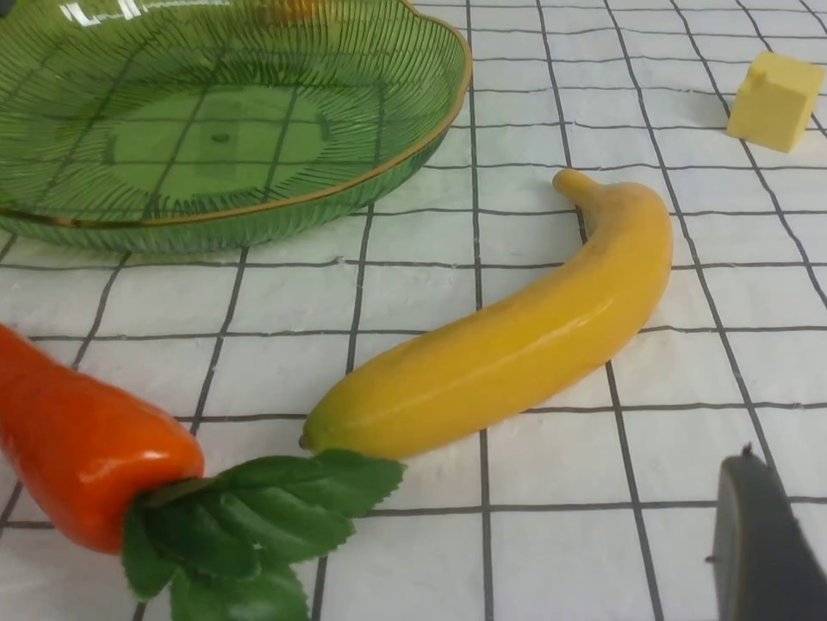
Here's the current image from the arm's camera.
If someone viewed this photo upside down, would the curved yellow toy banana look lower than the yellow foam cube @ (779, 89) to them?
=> No.
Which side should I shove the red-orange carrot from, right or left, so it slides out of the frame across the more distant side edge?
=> Left.
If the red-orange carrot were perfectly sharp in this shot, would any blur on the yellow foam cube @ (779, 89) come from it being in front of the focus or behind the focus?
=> Behind the focus.
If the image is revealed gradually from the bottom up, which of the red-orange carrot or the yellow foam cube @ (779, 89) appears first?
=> The red-orange carrot.
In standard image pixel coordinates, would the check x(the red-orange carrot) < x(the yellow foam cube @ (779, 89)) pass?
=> Yes.
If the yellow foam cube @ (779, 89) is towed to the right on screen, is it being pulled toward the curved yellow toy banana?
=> No.
